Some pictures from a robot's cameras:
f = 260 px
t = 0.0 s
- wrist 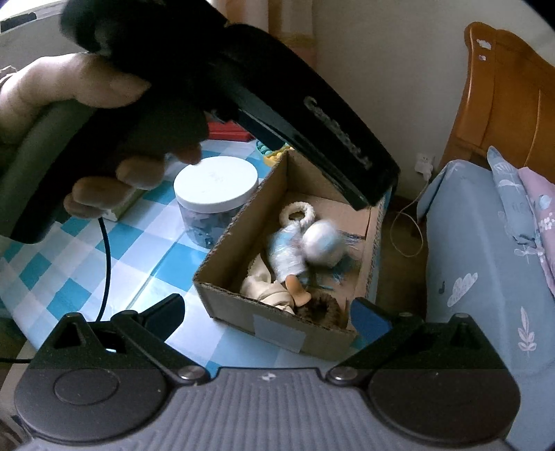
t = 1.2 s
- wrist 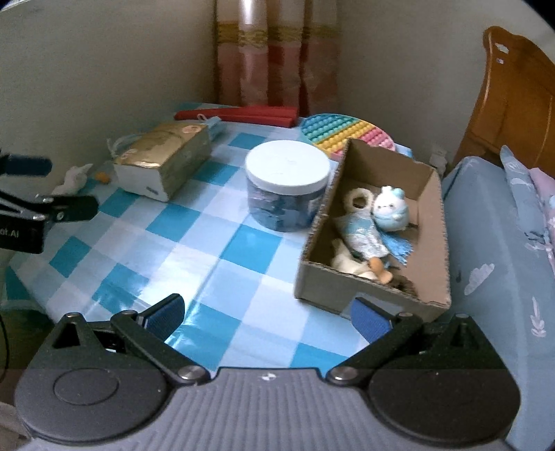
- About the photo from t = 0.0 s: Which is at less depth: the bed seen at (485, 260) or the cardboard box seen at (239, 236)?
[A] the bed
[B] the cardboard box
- [B] the cardboard box
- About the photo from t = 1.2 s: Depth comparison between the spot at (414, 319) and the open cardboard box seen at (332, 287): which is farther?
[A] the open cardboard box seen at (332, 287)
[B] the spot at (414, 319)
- [A] the open cardboard box seen at (332, 287)
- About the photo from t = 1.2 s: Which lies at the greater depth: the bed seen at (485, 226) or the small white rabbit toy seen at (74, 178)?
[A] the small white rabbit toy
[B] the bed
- [B] the bed
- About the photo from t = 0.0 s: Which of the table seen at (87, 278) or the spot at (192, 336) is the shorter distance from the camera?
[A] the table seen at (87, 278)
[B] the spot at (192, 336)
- [B] the spot at (192, 336)
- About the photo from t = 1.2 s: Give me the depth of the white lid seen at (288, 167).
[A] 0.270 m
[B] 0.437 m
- [A] 0.270 m
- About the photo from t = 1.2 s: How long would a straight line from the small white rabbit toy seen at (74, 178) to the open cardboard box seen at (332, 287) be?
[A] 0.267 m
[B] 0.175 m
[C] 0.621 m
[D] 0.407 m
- [D] 0.407 m
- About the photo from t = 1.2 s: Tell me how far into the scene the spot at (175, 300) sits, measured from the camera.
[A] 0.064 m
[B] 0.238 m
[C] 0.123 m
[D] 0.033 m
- [C] 0.123 m
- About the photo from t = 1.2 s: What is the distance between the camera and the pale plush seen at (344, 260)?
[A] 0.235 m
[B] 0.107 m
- [A] 0.235 m
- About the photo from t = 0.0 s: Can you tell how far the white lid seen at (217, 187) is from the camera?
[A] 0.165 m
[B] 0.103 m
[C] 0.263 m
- [C] 0.263 m
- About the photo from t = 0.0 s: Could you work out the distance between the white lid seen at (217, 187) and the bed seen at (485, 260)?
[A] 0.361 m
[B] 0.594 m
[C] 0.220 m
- [B] 0.594 m
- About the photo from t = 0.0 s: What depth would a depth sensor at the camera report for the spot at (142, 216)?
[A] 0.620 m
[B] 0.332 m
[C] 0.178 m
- [B] 0.332 m
